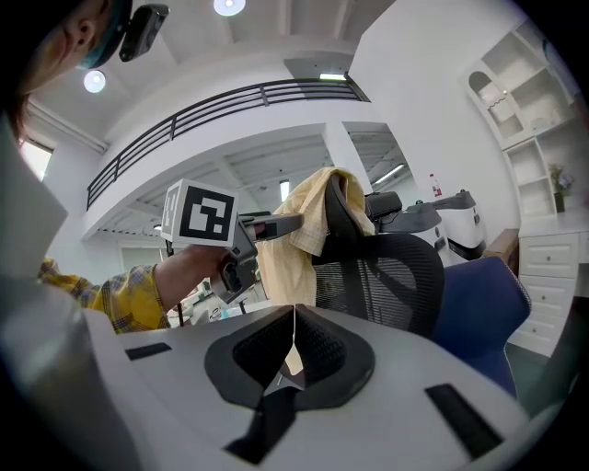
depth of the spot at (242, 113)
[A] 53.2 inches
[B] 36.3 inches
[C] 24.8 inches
A
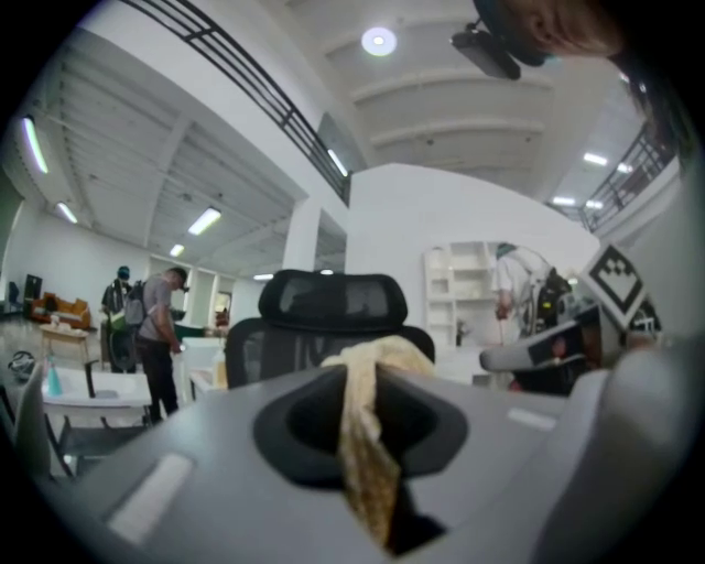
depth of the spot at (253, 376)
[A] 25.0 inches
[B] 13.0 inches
B
